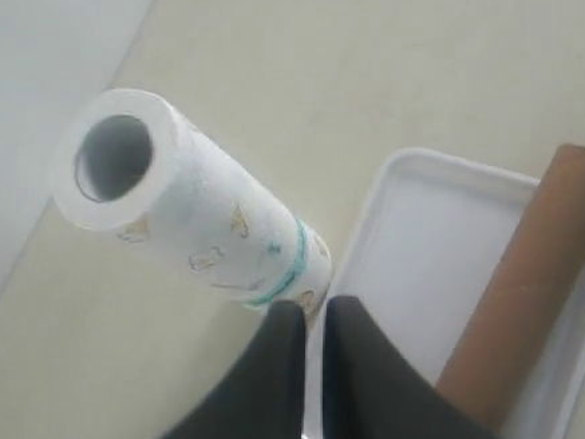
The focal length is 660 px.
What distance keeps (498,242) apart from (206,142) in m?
0.252

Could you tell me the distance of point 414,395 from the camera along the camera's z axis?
8.3 centimetres

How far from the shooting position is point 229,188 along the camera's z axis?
402mm

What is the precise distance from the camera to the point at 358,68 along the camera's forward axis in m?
0.611

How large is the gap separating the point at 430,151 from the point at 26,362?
17.20 inches

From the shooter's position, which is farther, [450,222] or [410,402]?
[450,222]

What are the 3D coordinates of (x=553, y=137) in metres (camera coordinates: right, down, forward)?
(0.208, -0.066, 0.520)

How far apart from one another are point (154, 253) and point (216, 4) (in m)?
0.403

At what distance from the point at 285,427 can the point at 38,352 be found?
64.1 cm

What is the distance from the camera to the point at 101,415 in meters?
0.608

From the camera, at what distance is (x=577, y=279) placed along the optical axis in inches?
18.54

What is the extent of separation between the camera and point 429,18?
0.597 meters

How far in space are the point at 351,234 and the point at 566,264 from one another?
17.8 cm

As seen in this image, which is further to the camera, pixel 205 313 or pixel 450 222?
pixel 205 313

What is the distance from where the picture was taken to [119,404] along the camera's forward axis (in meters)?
0.604

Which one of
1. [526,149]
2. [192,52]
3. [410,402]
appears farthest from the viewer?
[192,52]

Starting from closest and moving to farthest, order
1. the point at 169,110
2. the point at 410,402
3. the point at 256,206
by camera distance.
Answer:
the point at 410,402 < the point at 169,110 < the point at 256,206

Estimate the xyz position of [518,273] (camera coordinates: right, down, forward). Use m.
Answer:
(0.159, 0.038, 0.461)

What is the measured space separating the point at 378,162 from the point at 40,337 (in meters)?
0.372

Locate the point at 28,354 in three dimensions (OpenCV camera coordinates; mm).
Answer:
(-257, 131, 661)

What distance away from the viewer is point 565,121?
0.520m

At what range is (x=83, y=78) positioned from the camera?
0.679 m

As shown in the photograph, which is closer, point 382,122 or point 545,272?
point 545,272
